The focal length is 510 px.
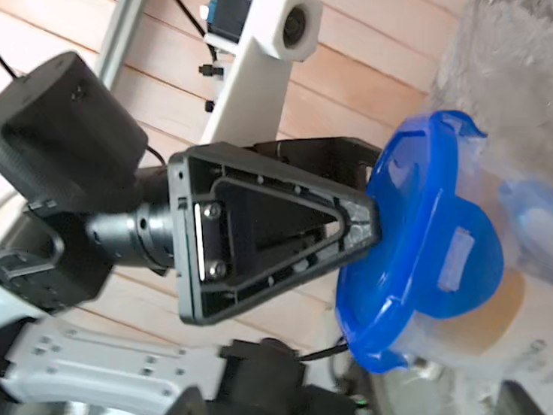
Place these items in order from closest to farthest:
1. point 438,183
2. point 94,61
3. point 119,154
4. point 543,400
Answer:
point 438,183, point 543,400, point 119,154, point 94,61

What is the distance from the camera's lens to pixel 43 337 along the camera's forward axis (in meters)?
0.506

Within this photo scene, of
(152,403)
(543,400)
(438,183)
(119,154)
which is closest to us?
(438,183)

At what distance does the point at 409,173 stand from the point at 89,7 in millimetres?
671

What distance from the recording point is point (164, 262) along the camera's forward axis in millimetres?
292

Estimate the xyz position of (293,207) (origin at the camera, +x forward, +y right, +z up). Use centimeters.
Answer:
(20.0, 0.8, 0.1)

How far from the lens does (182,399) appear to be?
8.8 cm

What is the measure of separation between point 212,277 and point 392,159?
82 mm

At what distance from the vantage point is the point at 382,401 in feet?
1.607

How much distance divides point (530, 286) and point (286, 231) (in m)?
0.092

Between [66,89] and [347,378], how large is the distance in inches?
16.50

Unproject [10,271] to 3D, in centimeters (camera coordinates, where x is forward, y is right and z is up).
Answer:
(35.7, -16.3, -3.4)

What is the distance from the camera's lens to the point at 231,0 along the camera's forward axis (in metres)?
0.256

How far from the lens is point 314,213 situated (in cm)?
19.6

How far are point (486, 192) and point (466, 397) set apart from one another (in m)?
0.250

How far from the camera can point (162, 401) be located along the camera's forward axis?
483 mm

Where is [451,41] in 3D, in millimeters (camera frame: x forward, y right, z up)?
(649, 243, 215)

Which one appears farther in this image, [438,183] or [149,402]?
[149,402]

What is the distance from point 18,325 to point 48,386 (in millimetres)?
55

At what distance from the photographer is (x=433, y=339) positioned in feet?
0.536

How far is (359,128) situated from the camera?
752mm

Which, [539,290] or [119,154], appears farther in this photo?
[119,154]

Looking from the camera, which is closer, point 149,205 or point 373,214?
point 373,214
